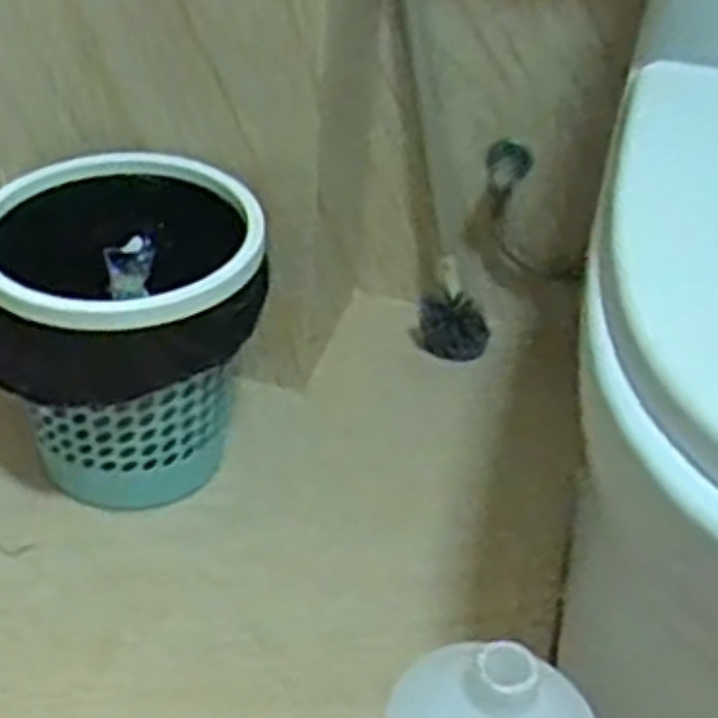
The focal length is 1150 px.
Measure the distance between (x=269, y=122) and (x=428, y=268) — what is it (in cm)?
31.3

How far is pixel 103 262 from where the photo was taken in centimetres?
114.2

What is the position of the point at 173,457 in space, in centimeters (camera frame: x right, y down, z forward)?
(-17.7, 9.4, 107.1)

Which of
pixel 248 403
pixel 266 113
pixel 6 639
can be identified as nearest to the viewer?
pixel 6 639

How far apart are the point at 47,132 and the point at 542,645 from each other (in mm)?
690

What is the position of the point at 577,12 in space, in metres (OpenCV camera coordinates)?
(0.206, -0.331, 1.144)

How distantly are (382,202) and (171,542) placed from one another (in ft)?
1.516

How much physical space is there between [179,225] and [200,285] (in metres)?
0.200

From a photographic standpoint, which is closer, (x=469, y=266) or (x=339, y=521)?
(x=339, y=521)

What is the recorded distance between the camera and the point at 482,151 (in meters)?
1.262

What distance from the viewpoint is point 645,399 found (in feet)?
2.229

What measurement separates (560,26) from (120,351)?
53.9 centimetres

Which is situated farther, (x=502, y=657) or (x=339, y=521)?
(x=339, y=521)

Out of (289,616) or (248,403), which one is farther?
(248,403)

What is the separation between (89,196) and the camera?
1142mm

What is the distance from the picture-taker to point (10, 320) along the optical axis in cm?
101.0

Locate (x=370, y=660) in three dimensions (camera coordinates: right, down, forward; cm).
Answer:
(0.9, 26.7, 100.9)

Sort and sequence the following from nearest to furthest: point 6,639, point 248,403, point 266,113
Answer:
1. point 6,639
2. point 266,113
3. point 248,403

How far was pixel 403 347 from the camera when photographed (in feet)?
4.351

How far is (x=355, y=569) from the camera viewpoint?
108.8cm

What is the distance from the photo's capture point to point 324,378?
1.287 m

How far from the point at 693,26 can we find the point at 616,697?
985 millimetres

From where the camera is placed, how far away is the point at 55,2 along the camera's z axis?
108.5cm
